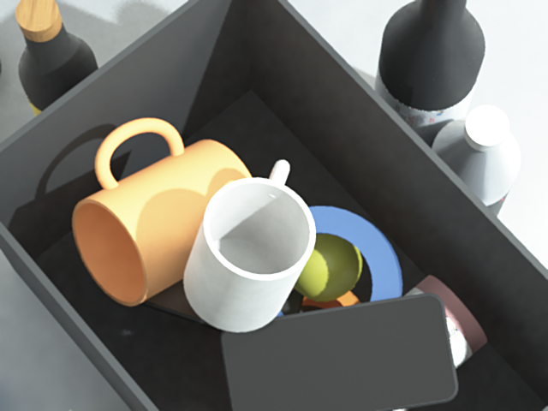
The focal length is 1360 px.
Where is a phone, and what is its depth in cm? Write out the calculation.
Location: (344, 359)
Edges: (227, 381), (450, 345)
Span in pixels = sqrt((450 - 227)**2 + (381 - 345)**2) = 226 px
True span ~ 16.0 cm
Depth = focal length * true span / span in pixels = 1360 * 16.0 / 226 = 96.3 cm
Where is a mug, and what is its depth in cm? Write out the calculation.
Location: (149, 212)
Edges: (95, 281), (184, 148)
Span in pixels = sqrt((184 - 95)**2 + (281 - 148)**2) = 160 px
True span ~ 11.7 cm
Depth = focal length * true span / span in pixels = 1360 * 11.7 / 160 = 99.4 cm
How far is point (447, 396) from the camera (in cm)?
95.3
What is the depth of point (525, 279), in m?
0.94
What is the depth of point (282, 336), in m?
0.97
